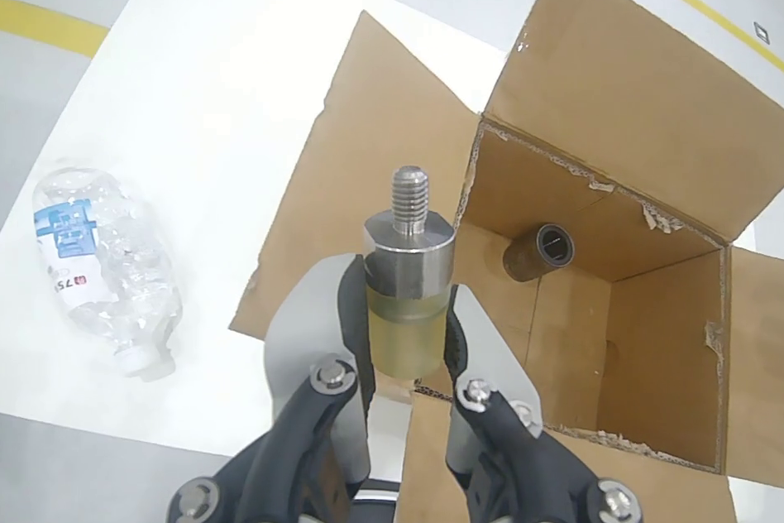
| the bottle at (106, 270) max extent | 0.193 m. |
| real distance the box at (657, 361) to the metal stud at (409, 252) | 0.426 m. |
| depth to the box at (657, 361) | 0.432 m. |
